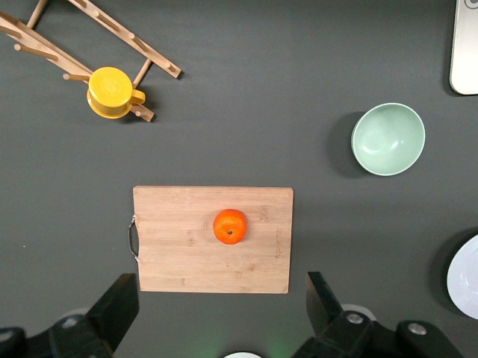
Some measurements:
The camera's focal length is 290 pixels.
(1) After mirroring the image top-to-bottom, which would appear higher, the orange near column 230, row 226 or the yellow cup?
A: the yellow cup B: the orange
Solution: B
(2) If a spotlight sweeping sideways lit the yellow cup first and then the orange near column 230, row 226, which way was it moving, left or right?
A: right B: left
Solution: A
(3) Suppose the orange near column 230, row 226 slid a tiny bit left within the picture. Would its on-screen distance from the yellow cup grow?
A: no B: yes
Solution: A
